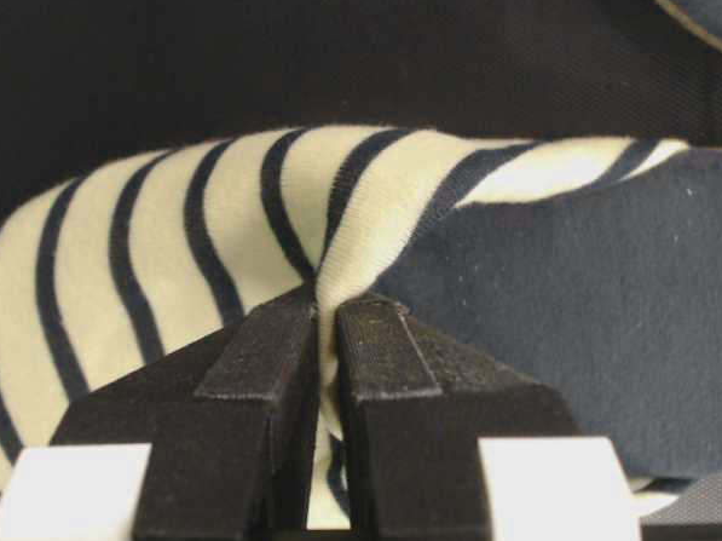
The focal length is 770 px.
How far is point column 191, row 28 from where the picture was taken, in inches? 7.5 in
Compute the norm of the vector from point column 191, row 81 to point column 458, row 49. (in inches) 2.7 in
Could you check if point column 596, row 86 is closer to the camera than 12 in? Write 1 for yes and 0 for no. 1
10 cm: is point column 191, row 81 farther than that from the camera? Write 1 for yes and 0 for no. 1
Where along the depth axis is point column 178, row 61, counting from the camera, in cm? 19.3 cm
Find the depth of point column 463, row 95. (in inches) 7.5 in
